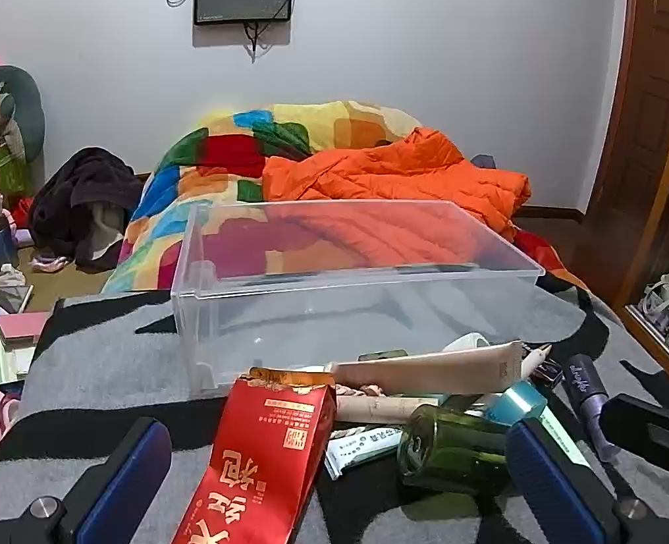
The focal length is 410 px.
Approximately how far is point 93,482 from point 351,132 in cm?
100.1

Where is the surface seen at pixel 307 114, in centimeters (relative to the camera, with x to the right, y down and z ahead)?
(-6.9, -40.6, 98.6)

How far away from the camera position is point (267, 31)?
1.513m

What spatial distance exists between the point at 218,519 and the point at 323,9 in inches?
72.70

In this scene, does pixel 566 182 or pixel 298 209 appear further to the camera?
pixel 566 182

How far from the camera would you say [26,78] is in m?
1.246

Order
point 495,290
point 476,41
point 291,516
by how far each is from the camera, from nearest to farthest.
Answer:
point 291,516 → point 495,290 → point 476,41

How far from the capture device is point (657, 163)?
5.295 feet

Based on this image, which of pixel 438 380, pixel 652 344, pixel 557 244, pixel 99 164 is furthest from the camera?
pixel 557 244

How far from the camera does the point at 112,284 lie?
21.99 inches

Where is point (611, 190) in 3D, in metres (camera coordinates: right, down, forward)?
(1.671, -0.532, 2.011)

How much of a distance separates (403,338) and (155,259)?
414 mm

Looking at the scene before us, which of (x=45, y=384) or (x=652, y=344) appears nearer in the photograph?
(x=45, y=384)

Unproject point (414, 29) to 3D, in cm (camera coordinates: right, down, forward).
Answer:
(36.2, -113.4, 161.3)

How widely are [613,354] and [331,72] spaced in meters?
1.699

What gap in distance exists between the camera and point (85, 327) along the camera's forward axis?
11.62 inches

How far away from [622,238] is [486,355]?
2.370 m

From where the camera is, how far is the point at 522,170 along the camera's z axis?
212.4 cm

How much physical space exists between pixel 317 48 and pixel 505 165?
3.935 ft

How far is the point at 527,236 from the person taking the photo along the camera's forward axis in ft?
2.647

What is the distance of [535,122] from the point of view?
196.4 cm

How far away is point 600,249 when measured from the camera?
208.9 centimetres

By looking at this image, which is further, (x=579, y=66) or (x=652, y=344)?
(x=579, y=66)
